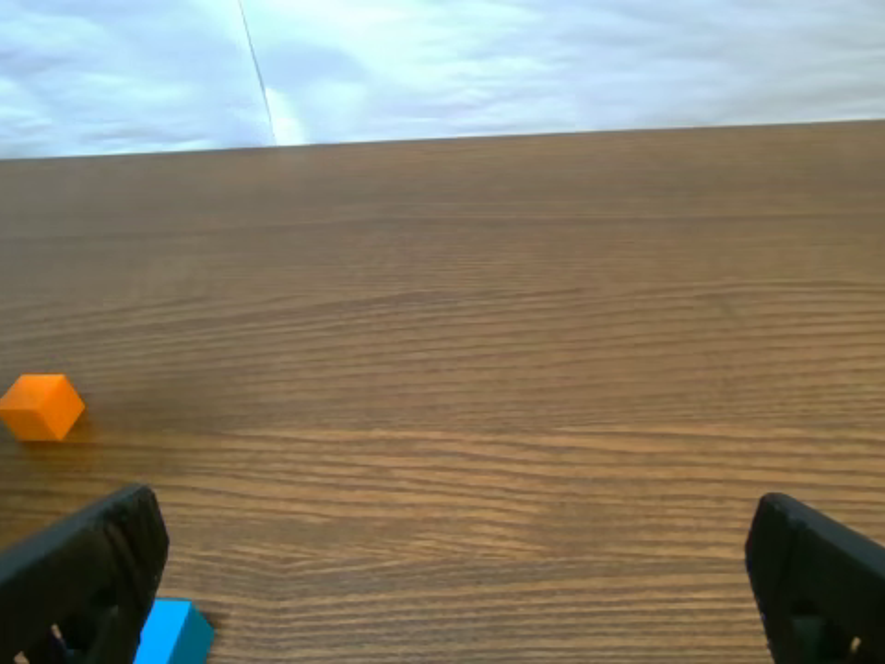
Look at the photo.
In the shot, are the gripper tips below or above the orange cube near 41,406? The gripper tips appear below the orange cube near 41,406 in the shot.
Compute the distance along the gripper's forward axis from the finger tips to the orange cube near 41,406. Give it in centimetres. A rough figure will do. The orange cube near 41,406: 19 cm.
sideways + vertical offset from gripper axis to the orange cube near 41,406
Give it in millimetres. Move the gripper 226 mm left and 111 mm down.
